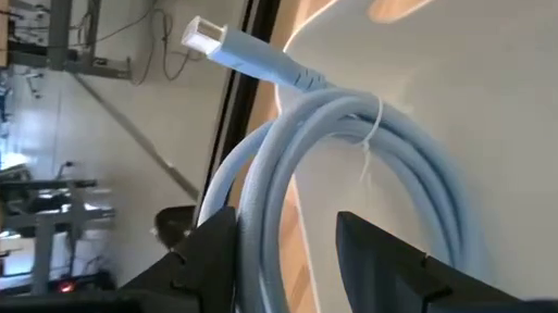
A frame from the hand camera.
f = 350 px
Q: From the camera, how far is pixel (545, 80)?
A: 15.4 centimeters
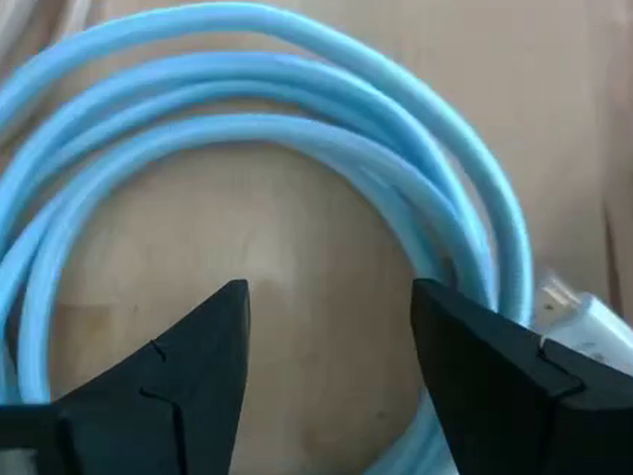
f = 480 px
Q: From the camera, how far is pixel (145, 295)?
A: 12.8 centimeters
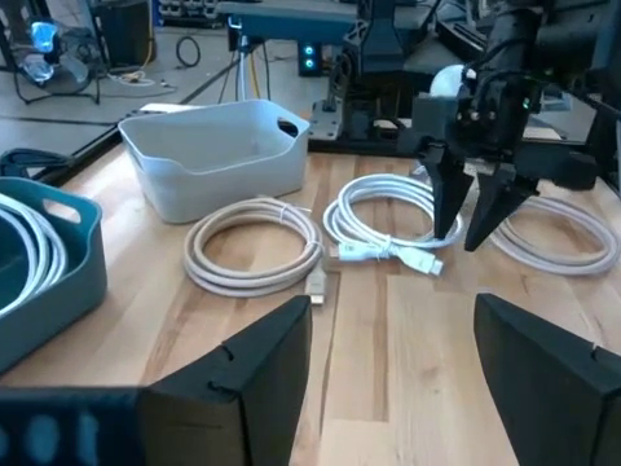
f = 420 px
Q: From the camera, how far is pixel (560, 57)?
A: 30.2 centimeters
